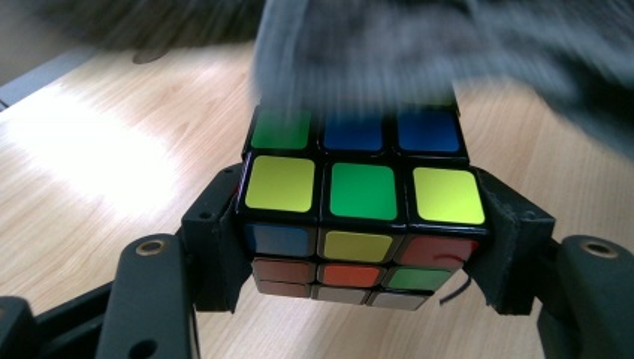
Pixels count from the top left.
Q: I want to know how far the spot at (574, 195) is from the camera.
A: About 0.19 m.
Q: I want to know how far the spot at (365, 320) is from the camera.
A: About 0.17 m.
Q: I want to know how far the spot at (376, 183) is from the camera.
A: About 0.08 m.
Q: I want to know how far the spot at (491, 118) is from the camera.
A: About 0.24 m.
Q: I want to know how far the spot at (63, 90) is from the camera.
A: About 0.38 m.
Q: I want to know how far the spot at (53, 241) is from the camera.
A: About 0.23 m.
